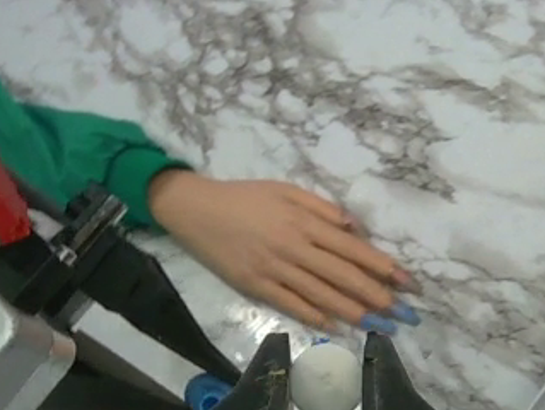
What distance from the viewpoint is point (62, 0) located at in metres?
0.725

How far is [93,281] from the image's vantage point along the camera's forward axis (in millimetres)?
226

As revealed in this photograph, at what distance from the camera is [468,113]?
1.697ft

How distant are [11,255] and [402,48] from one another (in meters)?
0.459

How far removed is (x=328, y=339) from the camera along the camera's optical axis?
448mm

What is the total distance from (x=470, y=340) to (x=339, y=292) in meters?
0.093

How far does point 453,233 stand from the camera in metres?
0.466

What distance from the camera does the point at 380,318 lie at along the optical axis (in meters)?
0.438

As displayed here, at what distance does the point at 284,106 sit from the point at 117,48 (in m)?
0.191

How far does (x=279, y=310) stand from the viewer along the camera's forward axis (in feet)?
1.544

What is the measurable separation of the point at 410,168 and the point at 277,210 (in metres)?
0.110

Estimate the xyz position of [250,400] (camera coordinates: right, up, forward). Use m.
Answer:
(-0.004, -0.032, 0.108)

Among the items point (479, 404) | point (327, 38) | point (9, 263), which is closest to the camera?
point (9, 263)

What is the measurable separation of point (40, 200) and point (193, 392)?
0.106m

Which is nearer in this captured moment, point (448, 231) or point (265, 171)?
point (448, 231)

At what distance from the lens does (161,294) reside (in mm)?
255

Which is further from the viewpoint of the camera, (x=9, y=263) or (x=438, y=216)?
(x=438, y=216)

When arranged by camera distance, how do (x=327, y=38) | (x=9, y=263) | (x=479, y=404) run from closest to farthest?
(x=9, y=263), (x=479, y=404), (x=327, y=38)

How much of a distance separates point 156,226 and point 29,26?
0.318 m

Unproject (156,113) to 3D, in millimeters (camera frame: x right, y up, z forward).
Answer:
(-98, 78, 605)

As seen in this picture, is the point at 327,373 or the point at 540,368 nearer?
the point at 327,373

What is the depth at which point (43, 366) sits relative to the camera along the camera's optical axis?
0.174m

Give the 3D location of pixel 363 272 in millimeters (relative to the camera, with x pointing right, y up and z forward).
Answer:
(62, -46, 449)
